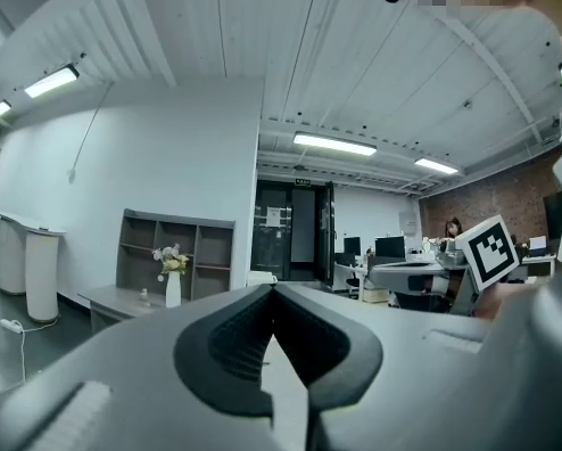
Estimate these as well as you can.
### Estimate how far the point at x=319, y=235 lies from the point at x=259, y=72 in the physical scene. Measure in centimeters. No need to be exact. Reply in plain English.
About 345 centimetres, straight-line.

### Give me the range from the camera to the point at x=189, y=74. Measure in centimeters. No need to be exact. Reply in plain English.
Depth: 130 centimetres.

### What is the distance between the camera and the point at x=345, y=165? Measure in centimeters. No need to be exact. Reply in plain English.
Approximately 305 centimetres.

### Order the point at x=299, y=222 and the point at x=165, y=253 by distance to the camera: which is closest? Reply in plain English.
The point at x=165, y=253 is the nearer one.

